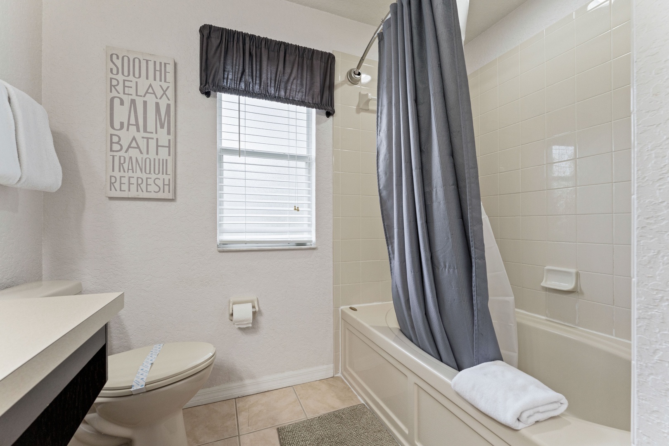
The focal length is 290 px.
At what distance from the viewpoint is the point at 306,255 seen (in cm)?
194

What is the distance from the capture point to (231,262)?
1.77 metres

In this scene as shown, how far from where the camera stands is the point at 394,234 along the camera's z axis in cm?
151

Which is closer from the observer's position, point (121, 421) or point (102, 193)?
point (121, 421)

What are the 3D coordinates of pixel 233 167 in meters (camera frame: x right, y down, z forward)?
(-0.63, -0.35, 1.80)

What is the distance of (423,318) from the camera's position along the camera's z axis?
1318 mm

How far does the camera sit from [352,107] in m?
2.05

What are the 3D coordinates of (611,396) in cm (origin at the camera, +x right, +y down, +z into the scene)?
(118, 74, 124)

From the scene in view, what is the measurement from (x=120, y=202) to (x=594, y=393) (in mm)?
2474

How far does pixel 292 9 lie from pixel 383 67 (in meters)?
0.80

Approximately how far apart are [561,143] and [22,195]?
2.67m

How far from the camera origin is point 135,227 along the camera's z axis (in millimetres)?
1576

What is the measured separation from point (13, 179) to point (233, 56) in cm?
119

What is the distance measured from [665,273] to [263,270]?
5.58 ft

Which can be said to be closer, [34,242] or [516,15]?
[34,242]

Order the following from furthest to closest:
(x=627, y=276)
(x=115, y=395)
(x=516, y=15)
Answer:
(x=516, y=15)
(x=627, y=276)
(x=115, y=395)

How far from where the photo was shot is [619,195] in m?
1.36

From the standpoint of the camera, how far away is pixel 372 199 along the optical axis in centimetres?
211

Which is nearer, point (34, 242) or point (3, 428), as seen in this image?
point (3, 428)

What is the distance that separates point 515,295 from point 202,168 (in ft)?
6.91

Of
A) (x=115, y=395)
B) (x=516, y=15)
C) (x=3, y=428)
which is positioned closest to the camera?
(x=3, y=428)

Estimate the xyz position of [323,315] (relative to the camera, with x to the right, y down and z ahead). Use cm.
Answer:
(-7, 63, 198)

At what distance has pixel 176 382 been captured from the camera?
1.16 meters
